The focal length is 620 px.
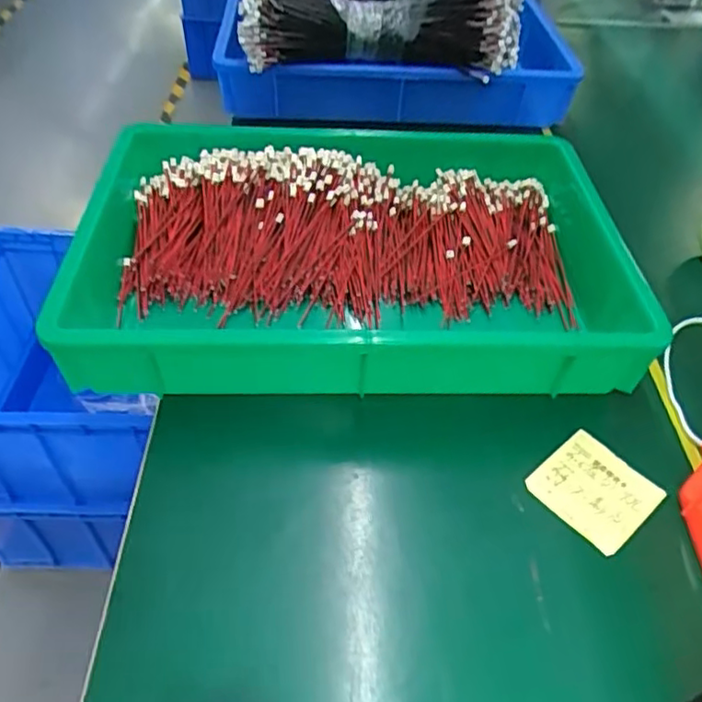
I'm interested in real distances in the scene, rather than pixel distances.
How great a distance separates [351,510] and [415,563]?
0.177ft

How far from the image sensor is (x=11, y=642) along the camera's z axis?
111.9 centimetres

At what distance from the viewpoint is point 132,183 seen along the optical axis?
1.990 ft

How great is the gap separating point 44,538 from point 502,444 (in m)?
0.925

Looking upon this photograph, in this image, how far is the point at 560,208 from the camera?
647mm

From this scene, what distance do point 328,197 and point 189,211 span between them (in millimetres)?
132

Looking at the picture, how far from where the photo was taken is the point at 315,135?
2.115 ft

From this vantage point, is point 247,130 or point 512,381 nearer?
point 512,381

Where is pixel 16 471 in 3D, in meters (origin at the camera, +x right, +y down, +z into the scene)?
(-0.491, 0.177, 0.921)

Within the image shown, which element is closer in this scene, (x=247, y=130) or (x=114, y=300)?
(x=114, y=300)

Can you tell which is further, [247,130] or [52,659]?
[52,659]

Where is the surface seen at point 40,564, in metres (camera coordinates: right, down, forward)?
(-0.569, 0.391, 1.150)

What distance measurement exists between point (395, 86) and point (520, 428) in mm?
481

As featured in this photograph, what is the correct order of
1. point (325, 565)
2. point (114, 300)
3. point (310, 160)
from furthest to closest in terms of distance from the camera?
point (310, 160), point (114, 300), point (325, 565)

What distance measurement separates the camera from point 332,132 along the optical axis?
645 millimetres

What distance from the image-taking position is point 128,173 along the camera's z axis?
0.608 meters

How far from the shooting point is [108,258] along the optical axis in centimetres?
57.9

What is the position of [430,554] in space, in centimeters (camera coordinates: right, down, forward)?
(5.2, 13.4, 41.1)

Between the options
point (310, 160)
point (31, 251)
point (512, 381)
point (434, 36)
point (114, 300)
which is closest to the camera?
point (512, 381)

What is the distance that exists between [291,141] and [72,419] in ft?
1.573

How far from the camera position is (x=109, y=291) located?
560 millimetres

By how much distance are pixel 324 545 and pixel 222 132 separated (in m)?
0.415

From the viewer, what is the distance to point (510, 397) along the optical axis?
0.497m
